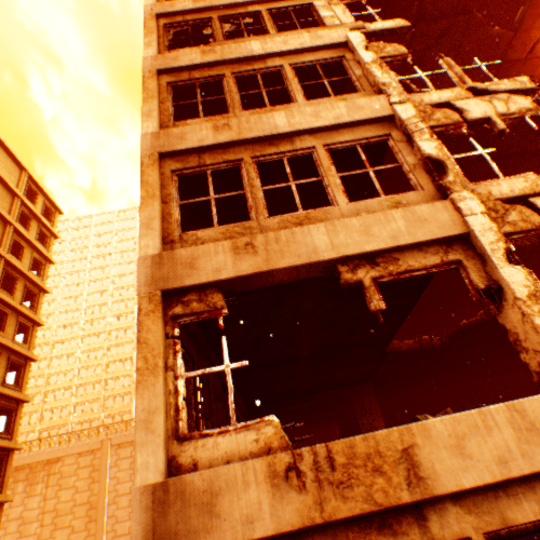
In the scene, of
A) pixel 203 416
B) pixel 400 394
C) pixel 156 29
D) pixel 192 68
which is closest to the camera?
pixel 203 416

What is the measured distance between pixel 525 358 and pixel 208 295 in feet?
14.2

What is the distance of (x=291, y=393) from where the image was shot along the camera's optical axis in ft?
42.1

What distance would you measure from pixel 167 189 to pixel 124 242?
7546cm

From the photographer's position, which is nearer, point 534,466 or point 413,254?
point 534,466

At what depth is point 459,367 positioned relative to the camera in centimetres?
1473

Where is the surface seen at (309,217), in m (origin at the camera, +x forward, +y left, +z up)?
(5.62, -0.65, 0.85)

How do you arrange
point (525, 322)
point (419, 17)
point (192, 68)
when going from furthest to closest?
point (419, 17) → point (192, 68) → point (525, 322)

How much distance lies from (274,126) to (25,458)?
2225 inches

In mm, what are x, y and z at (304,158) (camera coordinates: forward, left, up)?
(7571, -753, 2448)

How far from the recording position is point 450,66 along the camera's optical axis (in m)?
7.76

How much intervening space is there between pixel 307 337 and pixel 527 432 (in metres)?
4.97

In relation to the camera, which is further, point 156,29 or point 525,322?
point 156,29

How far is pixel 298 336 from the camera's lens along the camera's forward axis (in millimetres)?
8117

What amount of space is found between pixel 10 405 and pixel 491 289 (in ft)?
94.8

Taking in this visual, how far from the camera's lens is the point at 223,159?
6.50 metres

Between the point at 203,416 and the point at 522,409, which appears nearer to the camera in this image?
the point at 522,409

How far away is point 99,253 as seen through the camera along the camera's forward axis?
73998mm

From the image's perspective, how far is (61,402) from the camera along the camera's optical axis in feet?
190

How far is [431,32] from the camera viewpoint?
14.7 m

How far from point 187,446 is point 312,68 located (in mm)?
8389

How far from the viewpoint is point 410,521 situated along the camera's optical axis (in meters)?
3.43

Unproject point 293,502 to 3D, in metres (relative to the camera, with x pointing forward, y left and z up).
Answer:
(3.48, -0.24, -2.35)
